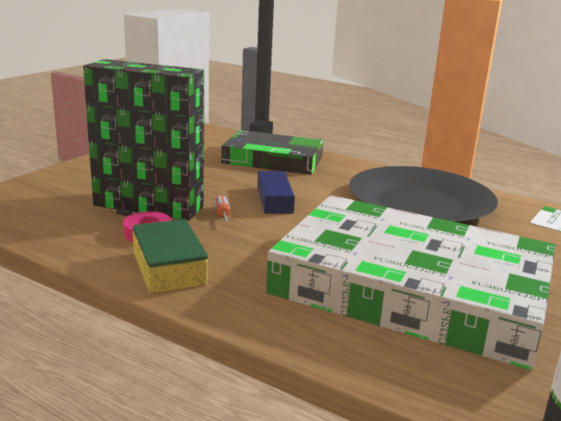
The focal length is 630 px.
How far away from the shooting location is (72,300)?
7.398 ft

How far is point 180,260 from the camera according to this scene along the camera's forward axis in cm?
72.4

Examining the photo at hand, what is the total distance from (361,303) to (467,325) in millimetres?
113

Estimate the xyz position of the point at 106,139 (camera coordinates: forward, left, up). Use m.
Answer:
(0.898, 0.248, 0.100)

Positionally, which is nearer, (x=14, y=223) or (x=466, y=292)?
(x=466, y=292)

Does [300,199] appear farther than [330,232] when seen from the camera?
Yes

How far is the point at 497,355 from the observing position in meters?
0.64

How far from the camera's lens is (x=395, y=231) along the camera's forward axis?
0.78m

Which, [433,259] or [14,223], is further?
[14,223]

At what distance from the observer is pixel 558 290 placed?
782mm

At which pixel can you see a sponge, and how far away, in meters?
(170, 255), 0.730 meters

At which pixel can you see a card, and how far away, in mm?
[554,219], 984 mm

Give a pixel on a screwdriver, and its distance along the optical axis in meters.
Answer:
[222,206], 0.921 meters

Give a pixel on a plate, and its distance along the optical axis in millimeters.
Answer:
[424,192], 1054 millimeters

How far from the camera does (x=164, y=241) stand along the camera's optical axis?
2.503ft

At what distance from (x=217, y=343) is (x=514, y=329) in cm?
29.9

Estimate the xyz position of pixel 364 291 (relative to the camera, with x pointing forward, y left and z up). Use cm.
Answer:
(68.2, -9.0, -8.8)

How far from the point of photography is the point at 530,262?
28.53 inches

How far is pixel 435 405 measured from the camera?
1.895ft

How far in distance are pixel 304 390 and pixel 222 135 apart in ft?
2.55

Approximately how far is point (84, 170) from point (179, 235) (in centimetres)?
37.9
